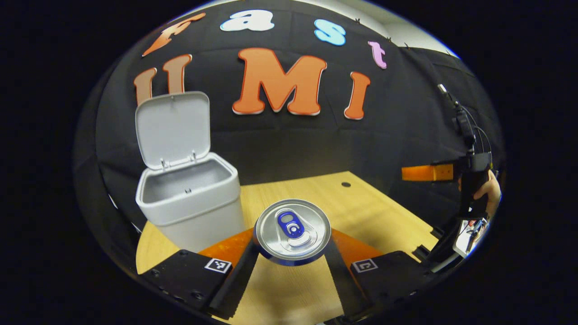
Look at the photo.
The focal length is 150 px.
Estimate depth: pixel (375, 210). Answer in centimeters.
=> 55.4 centimeters
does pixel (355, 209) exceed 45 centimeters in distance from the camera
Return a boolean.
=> True
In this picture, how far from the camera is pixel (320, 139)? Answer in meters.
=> 0.689 meters
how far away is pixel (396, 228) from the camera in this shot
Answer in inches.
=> 16.8 inches
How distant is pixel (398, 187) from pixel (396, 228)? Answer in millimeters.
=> 763 millimeters
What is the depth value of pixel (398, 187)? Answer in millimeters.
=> 994 millimeters
